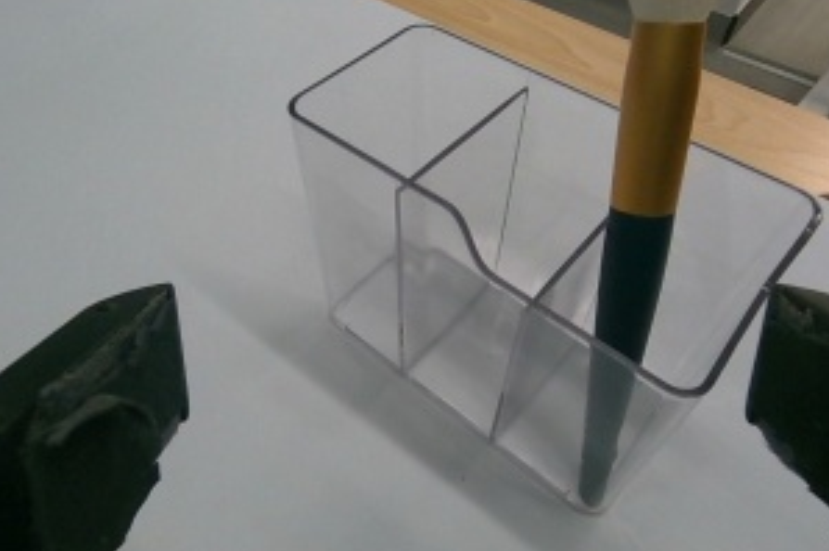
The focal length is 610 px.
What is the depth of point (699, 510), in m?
0.20
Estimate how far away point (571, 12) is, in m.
1.64
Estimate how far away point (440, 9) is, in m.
0.43
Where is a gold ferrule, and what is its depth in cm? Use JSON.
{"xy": [666, 65], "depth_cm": 13.5}
